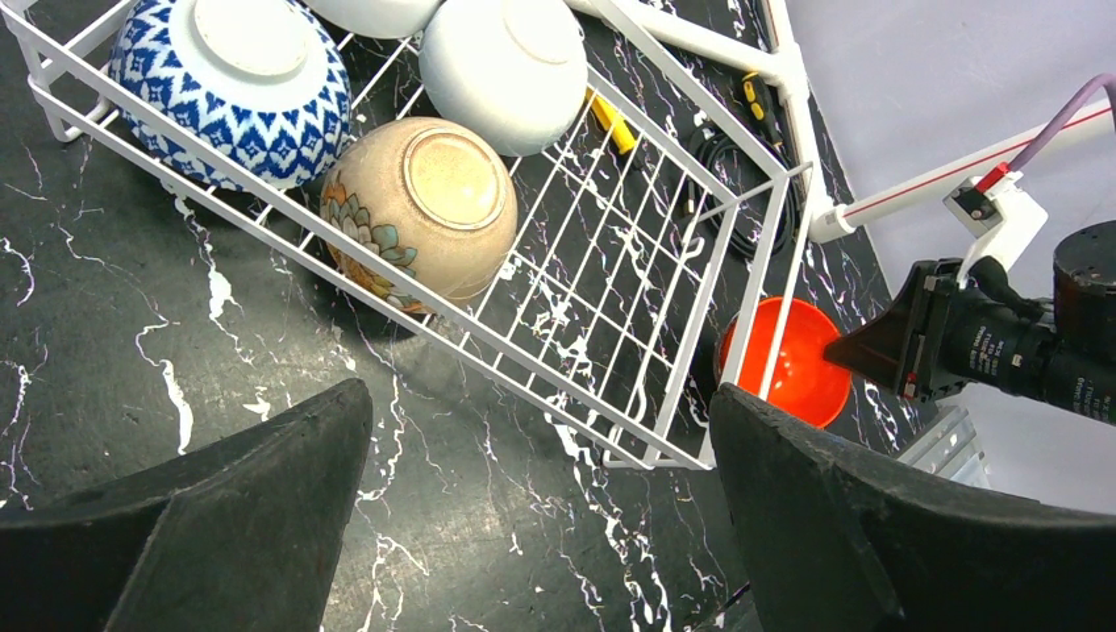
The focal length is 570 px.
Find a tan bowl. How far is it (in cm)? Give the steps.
Position in the image: (420, 191)
Endpoints: (351, 146), (509, 248)
Size in the image = sqrt((509 - 351)**2 + (248 - 146)**2) = 188 px
Physical size ~ 9.9 cm
Depth = focal length * physical size / size in the image = 570 * 9.9 / 188 = 30.0 cm
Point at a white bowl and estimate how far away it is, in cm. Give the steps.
Position in the image: (502, 55)
Endpoints: (421, 78), (586, 78)
Size in the image = 586 - 421 = 165 px
Physical size ~ 10.7 cm
Depth = focal length * physical size / size in the image = 570 * 10.7 / 165 = 37.0 cm
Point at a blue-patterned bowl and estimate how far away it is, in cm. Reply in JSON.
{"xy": [230, 62], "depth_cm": 25.4}
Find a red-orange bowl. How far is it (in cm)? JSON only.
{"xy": [811, 382], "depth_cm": 48.9}
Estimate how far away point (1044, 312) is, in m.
0.356
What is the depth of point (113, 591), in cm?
6.1
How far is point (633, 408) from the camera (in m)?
0.464
